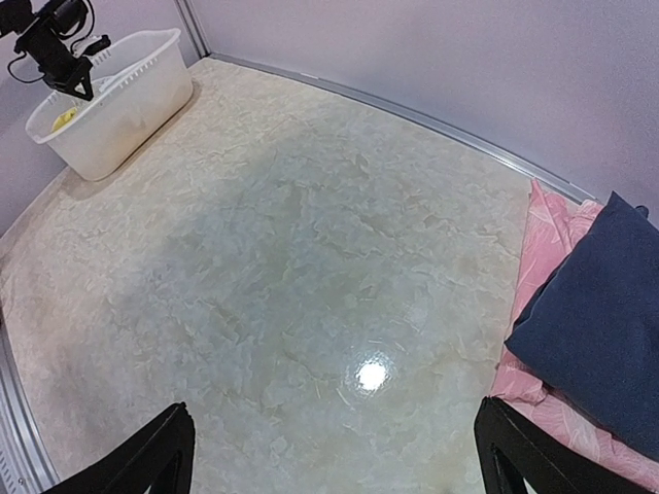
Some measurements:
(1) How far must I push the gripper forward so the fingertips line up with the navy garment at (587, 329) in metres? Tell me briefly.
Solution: 0.128 meters ahead.
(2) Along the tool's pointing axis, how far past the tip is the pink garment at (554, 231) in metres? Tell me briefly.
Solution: About 0.237 meters, forward only.
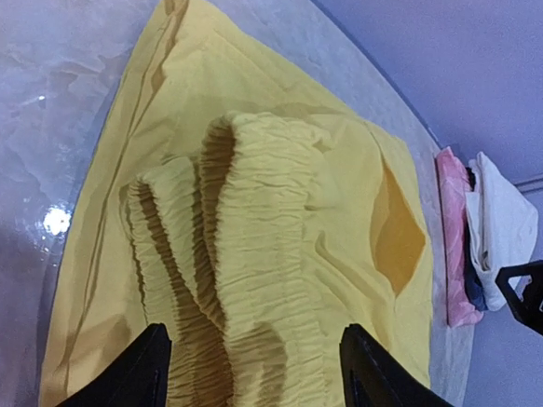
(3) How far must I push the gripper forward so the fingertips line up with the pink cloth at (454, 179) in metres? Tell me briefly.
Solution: 0.306 meters ahead.
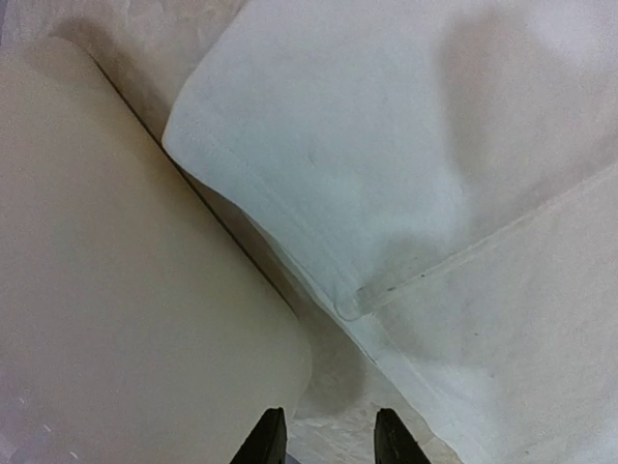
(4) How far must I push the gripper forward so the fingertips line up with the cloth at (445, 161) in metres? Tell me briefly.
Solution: 0.056 meters ahead.
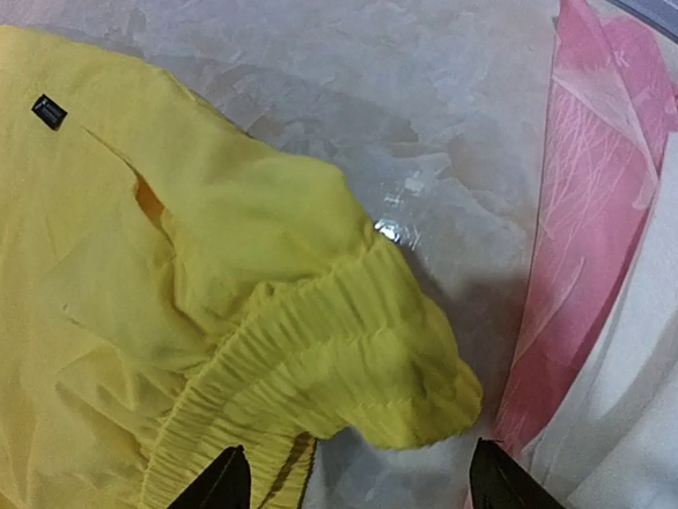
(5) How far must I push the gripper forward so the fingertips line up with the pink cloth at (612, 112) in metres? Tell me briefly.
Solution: 0.056 meters ahead.
